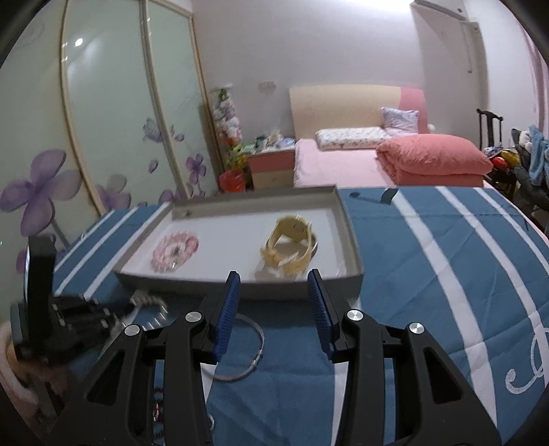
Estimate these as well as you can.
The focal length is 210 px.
camera range to point 325,328 (m): 0.076
point 369,291 depth (from camera) (m): 0.199
point 215,349 z-depth (m): 0.065
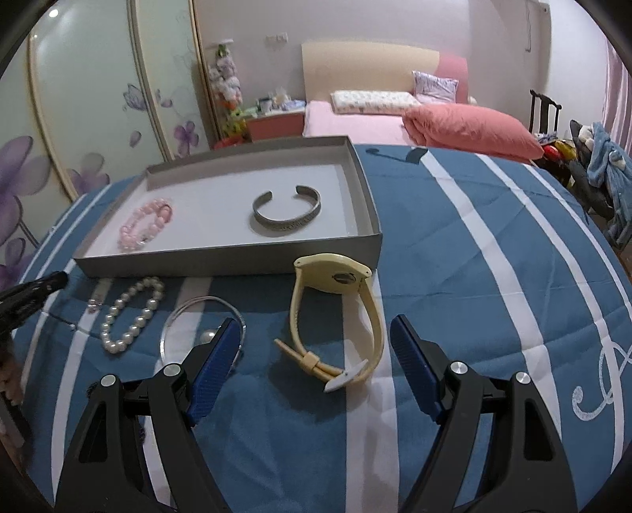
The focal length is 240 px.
camera range to point 303,182 (m): 0.279
point 281,195 depth (from camera) (m): 0.261
point 272,127 z-depth (m): 1.710
